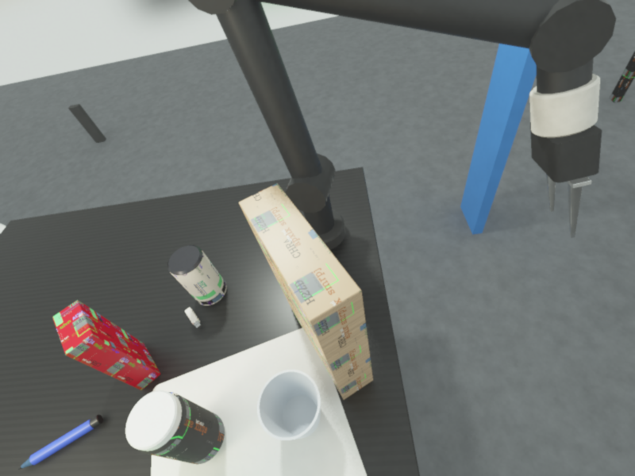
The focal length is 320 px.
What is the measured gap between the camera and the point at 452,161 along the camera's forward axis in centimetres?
192.1

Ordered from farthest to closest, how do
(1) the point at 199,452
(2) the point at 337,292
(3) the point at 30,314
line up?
(3) the point at 30,314, (1) the point at 199,452, (2) the point at 337,292

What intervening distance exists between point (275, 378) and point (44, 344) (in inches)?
21.17

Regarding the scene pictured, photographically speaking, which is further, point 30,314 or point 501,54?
point 501,54

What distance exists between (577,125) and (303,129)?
0.370m

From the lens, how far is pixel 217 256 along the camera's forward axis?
73.6 centimetres

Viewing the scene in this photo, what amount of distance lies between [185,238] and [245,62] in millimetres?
490

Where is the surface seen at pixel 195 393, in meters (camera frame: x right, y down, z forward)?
(-0.206, 0.262, 0.547)

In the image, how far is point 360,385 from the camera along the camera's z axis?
0.500m

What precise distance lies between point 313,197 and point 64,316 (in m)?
0.423

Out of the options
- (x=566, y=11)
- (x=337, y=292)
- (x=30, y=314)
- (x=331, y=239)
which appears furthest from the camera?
(x=30, y=314)

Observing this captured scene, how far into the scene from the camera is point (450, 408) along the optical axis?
1.131 m

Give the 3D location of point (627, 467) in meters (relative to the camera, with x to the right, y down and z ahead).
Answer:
(0.918, 0.681, 0.960)

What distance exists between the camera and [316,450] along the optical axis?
0.466 m

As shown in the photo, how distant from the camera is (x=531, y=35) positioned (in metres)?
0.375

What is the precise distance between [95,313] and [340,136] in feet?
6.598

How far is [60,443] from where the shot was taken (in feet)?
1.707

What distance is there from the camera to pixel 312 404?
501 millimetres

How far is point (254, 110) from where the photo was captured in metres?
2.726

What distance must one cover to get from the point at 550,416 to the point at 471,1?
1.260 m

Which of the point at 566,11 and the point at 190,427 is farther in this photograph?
the point at 190,427

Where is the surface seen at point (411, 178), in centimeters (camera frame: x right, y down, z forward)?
(54.8, -34.4, 188.7)
